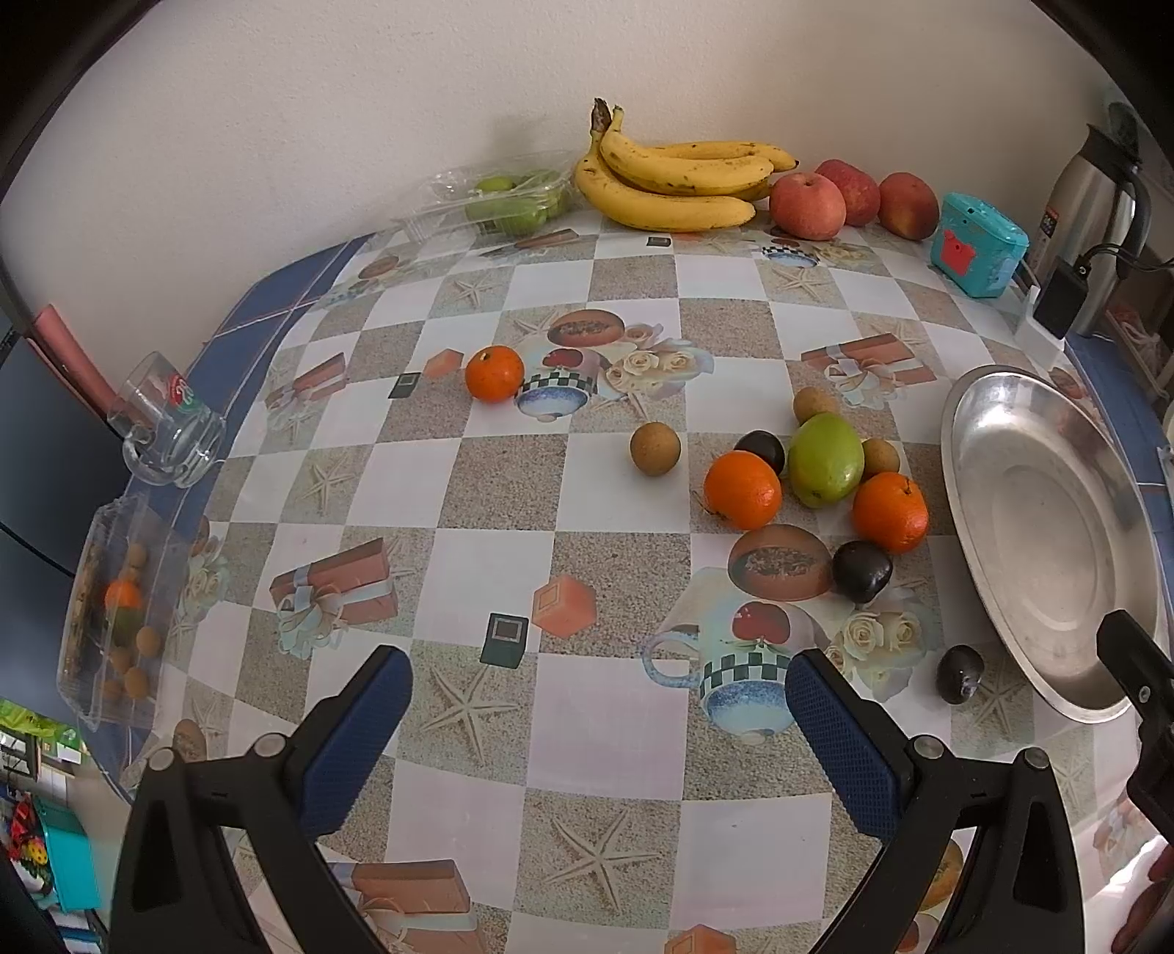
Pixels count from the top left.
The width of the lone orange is 36 mm.
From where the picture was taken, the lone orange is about 251 mm away.
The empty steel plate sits 206 mm from the camera.
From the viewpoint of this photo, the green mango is 189 mm away.
